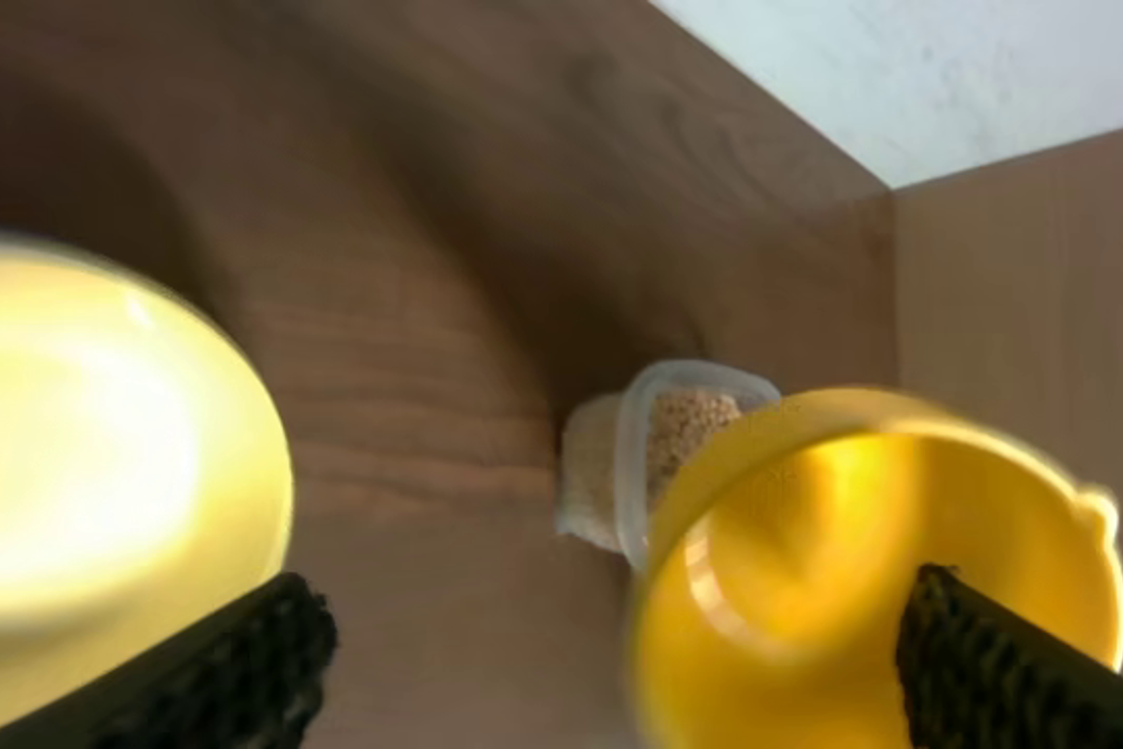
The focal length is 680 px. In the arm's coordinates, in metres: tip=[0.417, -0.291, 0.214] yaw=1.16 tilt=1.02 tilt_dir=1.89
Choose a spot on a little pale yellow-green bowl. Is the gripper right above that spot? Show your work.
Little pale yellow-green bowl: at (121, 456)
Going straight down, the gripper lands at: (184, 536)
Gap right in the image: about -0.017 m
Gap up in the image: about 0.023 m
Image right, in the arm's axes = (cos(yaw), sin(yaw)) = (cos(1.16), sin(1.16)) = (0.399, 0.917)
Image up, in the arm's axes = (-sin(yaw), cos(yaw)) = (-0.917, 0.399)
Move = gap right * image right + gap up * image up = -0.017 * (0.399, 0.917) + 0.023 * (-0.917, 0.399) = (-0.028, -0.006) m
Goal = tip + move = (0.417, -0.291) + (-0.028, -0.006) = (0.389, -0.297) m
Length of the move = sqrt((-0.028)^2 + (-0.006)^2) = 0.029 m
Lined up (within 0.02 m)? 0.029 >= 0.02, so no
